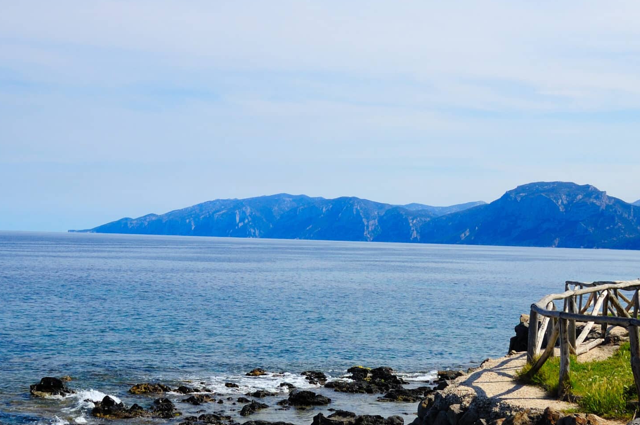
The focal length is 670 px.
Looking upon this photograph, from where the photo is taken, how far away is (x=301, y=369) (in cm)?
3555

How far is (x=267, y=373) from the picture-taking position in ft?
111

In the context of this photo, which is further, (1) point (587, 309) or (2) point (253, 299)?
(2) point (253, 299)

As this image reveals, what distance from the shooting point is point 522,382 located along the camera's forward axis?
45.7 feet

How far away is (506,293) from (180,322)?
43924 mm

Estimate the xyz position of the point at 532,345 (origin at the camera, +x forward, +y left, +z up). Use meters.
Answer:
(14.46, -4.46, -2.78)

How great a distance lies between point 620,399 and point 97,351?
32597mm

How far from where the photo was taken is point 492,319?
55241 mm

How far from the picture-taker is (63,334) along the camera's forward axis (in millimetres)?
43567

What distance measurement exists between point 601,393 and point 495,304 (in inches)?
2241

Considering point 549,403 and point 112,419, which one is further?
point 112,419

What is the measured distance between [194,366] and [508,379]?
2396cm

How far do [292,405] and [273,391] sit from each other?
234 cm

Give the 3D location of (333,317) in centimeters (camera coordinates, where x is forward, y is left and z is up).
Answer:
(5493, -104, -850)

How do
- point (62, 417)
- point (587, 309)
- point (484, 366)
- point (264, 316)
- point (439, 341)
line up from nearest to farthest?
1. point (484, 366)
2. point (587, 309)
3. point (62, 417)
4. point (439, 341)
5. point (264, 316)

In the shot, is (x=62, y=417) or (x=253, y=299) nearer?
(x=62, y=417)

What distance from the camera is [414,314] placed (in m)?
57.1

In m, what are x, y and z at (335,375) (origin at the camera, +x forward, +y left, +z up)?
(34.42, -0.73, -8.25)

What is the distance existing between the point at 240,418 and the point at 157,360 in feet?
38.8

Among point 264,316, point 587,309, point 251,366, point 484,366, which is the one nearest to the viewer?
point 484,366

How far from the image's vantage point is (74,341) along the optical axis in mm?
41086

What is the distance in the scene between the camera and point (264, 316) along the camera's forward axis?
178 ft

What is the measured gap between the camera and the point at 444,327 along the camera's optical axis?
50.8 meters
